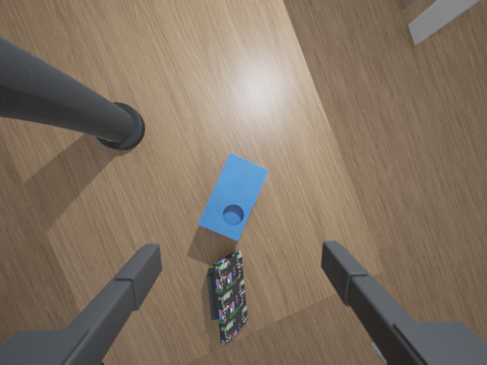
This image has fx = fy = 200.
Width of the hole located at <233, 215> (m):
0.04 m
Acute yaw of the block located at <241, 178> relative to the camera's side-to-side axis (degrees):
66 deg
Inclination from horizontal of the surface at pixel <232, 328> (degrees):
51 deg
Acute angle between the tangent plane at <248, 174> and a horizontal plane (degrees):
0 deg
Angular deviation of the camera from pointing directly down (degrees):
5 deg
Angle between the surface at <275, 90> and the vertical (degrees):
90 deg
